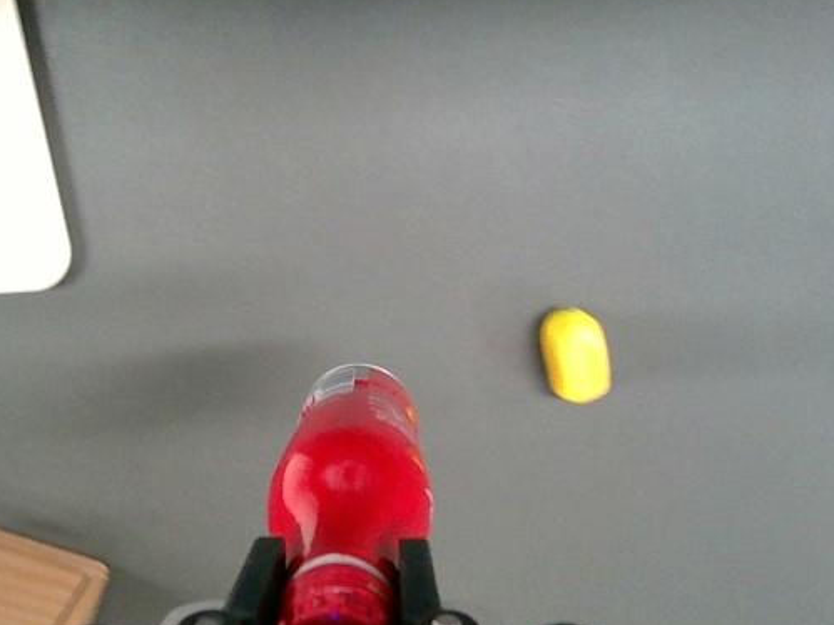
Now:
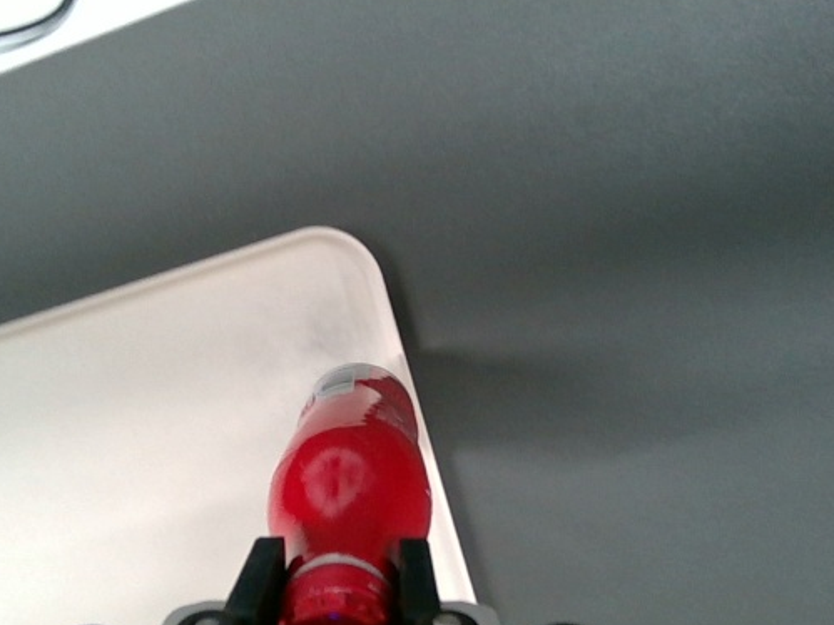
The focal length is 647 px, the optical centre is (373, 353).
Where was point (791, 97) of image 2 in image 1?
out of view
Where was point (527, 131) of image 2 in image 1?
out of view
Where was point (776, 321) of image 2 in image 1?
[286, 67]
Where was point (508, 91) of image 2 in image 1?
out of view
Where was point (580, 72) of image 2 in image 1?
out of view
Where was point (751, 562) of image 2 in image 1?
[251, 233]
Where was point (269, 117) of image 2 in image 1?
out of view
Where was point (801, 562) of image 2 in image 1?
[281, 238]
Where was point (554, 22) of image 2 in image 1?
out of view
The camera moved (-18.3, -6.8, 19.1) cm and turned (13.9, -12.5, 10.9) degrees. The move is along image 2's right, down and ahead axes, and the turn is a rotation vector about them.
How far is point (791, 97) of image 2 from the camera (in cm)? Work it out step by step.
Match in image 1: out of view, so can't triangulate
Depth by eye ~ 30.5 cm
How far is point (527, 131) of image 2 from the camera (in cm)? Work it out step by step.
Match in image 1: out of view, so can't triangulate
Depth by eye ~ 32.2 cm
